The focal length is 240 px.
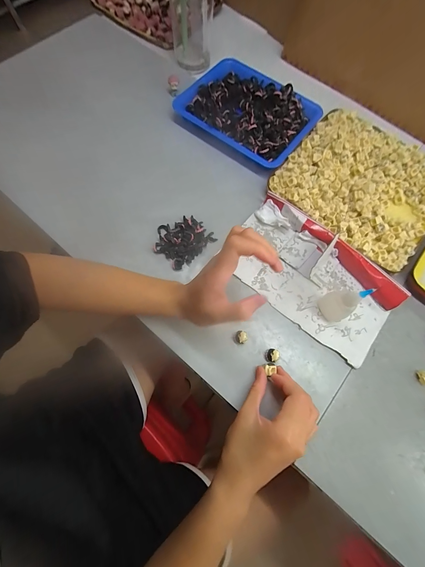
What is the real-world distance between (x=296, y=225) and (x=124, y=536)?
0.479 m

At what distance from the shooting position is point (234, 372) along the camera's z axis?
312 millimetres

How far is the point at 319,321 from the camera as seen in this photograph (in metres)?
0.331

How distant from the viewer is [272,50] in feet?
1.793

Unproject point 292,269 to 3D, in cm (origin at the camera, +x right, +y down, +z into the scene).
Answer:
(11.5, -2.0, 35.4)

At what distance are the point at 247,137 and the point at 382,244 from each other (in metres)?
0.269

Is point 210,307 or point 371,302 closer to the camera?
point 210,307

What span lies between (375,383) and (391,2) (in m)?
0.553

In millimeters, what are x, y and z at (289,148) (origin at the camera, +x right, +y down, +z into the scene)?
(124, -218, 395)

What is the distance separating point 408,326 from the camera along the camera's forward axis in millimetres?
335

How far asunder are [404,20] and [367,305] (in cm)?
44.0

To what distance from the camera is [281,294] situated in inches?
13.50

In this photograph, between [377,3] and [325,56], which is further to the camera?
[325,56]

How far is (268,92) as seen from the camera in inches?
17.07

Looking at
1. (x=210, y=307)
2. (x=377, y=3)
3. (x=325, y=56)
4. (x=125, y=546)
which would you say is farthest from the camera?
(x=325, y=56)

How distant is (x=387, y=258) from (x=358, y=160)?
171 mm

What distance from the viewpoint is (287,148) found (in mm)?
396

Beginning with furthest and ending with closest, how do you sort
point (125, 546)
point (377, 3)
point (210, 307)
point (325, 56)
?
point (325, 56) → point (377, 3) → point (125, 546) → point (210, 307)

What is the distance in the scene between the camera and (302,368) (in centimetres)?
31.5

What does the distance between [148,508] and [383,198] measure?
589mm

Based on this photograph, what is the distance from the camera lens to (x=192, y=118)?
41.1cm

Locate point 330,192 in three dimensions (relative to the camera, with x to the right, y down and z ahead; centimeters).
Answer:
(17.8, -13.8, 36.9)
